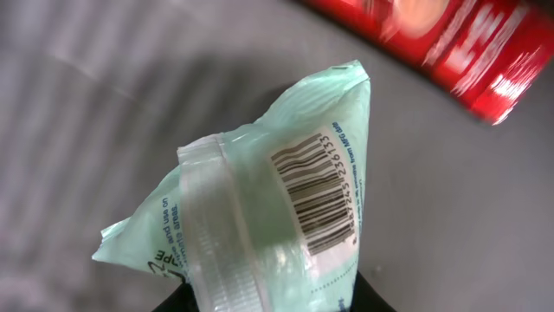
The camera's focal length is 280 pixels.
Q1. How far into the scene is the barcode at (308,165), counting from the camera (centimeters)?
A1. 6.5 cm.

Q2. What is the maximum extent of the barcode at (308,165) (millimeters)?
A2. 24 mm.

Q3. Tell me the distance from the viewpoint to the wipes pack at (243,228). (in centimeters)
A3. 6.1 cm.

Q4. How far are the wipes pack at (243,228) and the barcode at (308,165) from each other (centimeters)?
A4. 2.0 cm.

